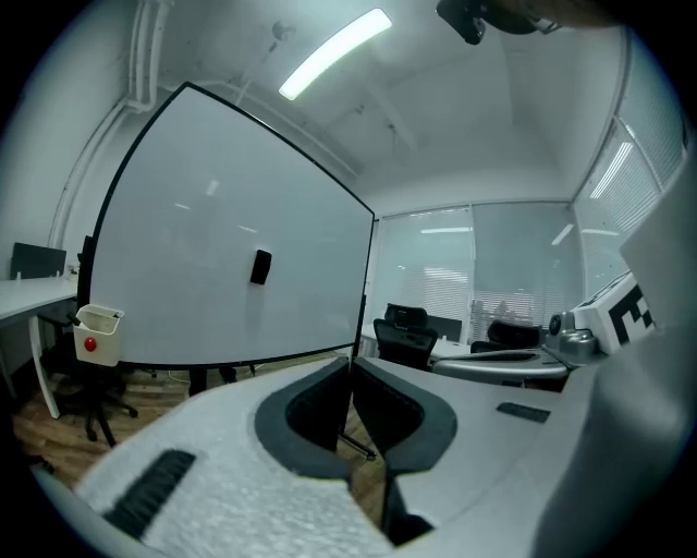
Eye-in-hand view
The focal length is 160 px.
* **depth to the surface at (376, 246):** 2419 mm
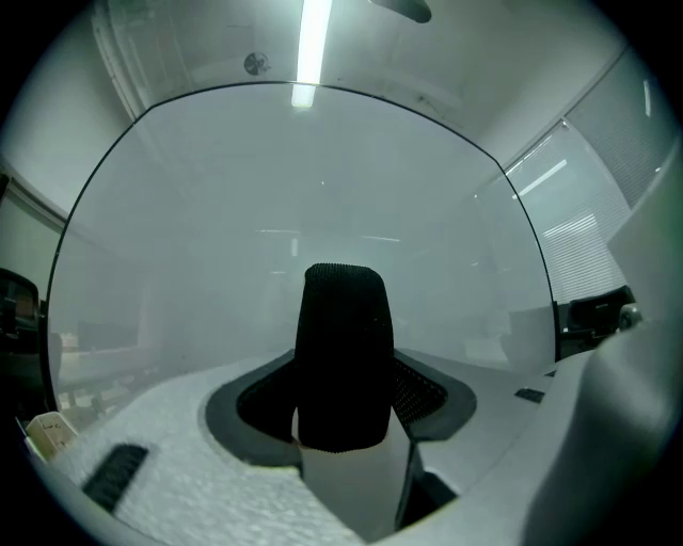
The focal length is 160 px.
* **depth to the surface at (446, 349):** 127 mm
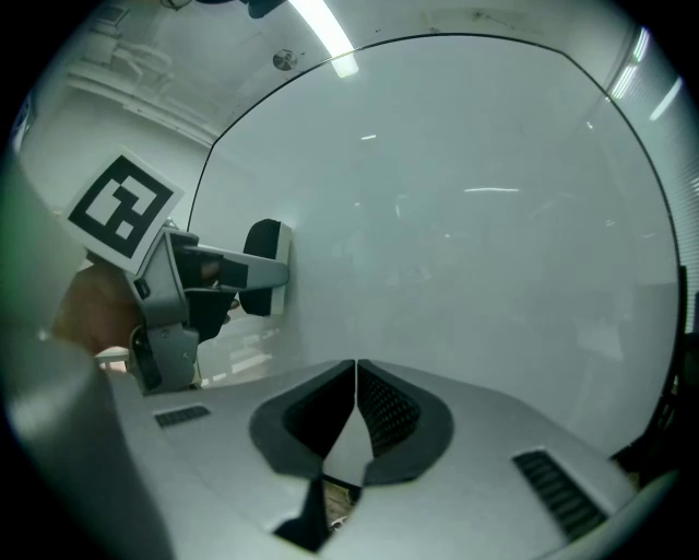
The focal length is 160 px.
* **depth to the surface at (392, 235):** 146 mm
